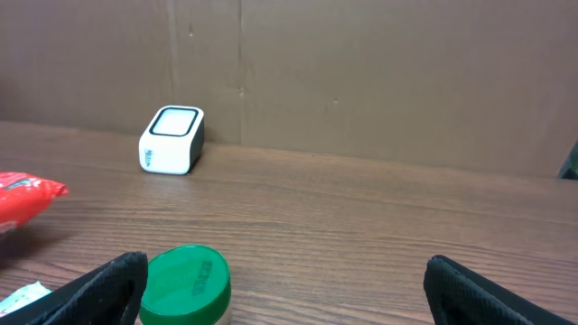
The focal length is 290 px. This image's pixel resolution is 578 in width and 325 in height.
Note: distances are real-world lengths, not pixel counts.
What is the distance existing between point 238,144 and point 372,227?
353 mm

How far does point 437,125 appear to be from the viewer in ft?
1.896

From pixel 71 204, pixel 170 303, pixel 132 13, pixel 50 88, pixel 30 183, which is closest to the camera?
pixel 170 303

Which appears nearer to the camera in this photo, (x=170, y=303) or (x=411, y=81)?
(x=170, y=303)

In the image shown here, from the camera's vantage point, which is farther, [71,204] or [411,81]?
[411,81]

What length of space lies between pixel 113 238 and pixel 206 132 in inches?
13.19

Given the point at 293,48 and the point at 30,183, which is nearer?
the point at 30,183

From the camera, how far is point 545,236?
41.9 cm

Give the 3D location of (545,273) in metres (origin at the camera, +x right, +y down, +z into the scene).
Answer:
(0.315, 0.137, 0.352)

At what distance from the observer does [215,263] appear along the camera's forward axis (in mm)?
228

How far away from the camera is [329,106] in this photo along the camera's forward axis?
1.939 feet

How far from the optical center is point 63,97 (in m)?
0.667

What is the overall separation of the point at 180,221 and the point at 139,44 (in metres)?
0.402

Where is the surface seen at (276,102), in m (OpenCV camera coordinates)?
(-0.020, -0.121, 0.602)

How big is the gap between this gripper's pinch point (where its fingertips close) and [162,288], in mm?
150

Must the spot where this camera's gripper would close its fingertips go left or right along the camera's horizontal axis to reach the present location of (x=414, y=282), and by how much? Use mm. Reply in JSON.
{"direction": "right", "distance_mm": 145}

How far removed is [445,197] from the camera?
501 mm

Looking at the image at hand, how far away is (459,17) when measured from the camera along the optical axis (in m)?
0.497

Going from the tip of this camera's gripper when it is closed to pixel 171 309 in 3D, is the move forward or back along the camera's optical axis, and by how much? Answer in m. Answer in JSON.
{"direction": "forward", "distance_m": 0.096}

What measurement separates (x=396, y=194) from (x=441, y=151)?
0.587ft

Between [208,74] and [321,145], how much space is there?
0.277m

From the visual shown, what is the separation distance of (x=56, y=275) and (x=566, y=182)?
0.853 m

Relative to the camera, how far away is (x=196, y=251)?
9.35 inches

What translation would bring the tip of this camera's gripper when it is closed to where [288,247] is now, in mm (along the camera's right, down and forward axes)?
(3, 74, 272)

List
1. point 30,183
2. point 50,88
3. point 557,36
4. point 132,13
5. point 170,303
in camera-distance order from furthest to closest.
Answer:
point 50,88 → point 132,13 → point 557,36 → point 30,183 → point 170,303

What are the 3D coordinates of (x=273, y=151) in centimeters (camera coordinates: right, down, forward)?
(-2.8, -2.2, 63.2)

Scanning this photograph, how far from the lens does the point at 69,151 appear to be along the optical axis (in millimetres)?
571
